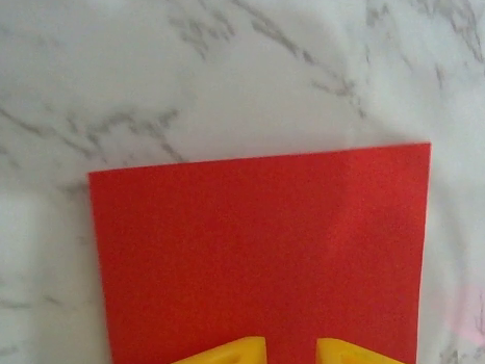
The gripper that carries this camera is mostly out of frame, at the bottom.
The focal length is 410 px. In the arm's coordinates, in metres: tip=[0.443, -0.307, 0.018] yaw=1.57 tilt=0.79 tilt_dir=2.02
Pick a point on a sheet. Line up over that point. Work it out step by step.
Sheet: at (258, 244)
Where the gripper would land: (281, 352)
Offset right in the picture ≈ -0.006 m
Offset up in the picture ≈ 0.027 m
Picture right, in the arm's axes = (cos(yaw), sin(yaw)) = (cos(1.57), sin(1.57)) = (0.001, 1.000)
Picture up, in the arm's axes = (-sin(yaw), cos(yaw)) = (-1.000, 0.001)
Move = offset right × picture right + offset up × picture up = -0.006 × (0.001, 1.000) + 0.027 × (-1.000, 0.001) = (-0.027, -0.006) m
Goal = tip + move = (0.443, -0.307) + (-0.027, -0.006) = (0.416, -0.313) m
Distance to move = √((-0.027)² + (-0.006)²) = 0.028 m
Lined up before the move (within 0.02 m)? 0.028 ≥ 0.02, so no
